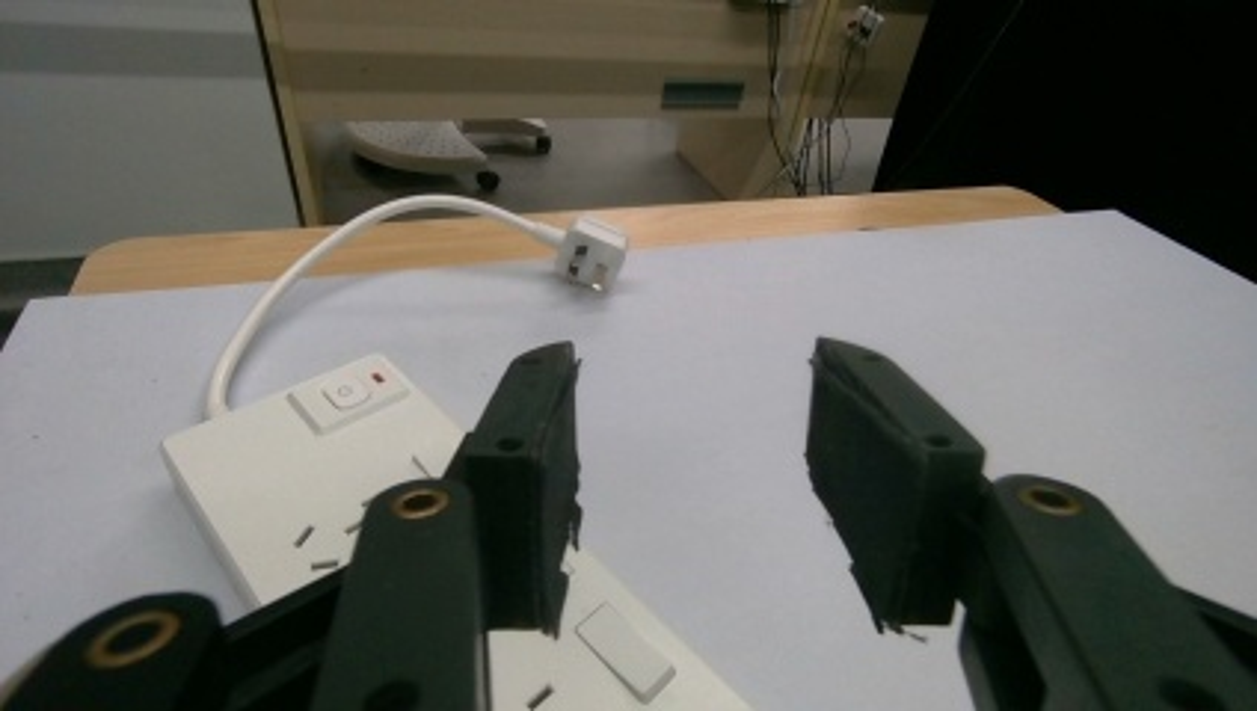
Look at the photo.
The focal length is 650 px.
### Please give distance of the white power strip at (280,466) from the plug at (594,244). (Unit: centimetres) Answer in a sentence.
The Euclidean distance from the white power strip at (280,466) to the plug at (594,244) measures 19.6 centimetres.

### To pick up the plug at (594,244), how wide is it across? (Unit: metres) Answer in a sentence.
Side to side, the width of the plug at (594,244) is about 0.036 metres.

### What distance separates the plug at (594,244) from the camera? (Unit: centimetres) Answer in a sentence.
The depth of the plug at (594,244) is 35.6 centimetres.

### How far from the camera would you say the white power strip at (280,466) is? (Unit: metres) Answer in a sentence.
From the viewpoint of this photo, the white power strip at (280,466) is 0.223 metres away.

